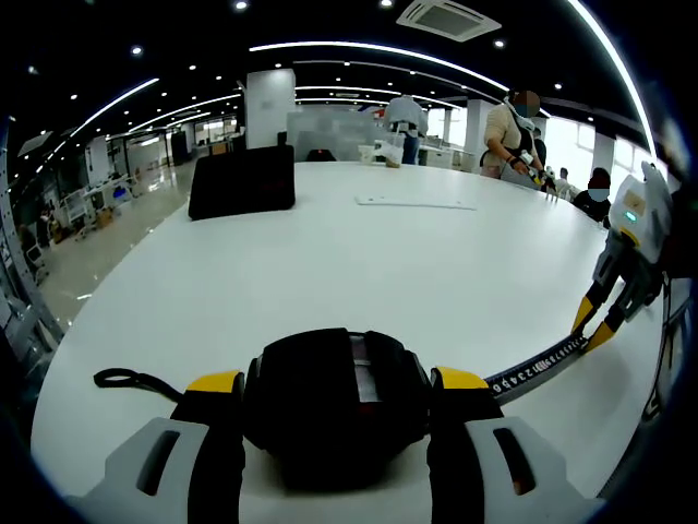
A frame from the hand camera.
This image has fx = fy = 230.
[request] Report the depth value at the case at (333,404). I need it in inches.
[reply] 2.5 inches
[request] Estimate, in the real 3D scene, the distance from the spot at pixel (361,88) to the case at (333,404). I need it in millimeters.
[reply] 6870 millimeters
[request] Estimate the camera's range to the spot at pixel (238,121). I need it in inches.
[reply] 169.3 inches
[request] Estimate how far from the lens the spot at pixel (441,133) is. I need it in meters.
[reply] 5.299 meters
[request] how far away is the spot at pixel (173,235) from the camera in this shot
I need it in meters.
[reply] 0.355 meters
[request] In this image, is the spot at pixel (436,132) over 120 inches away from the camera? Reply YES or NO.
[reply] YES
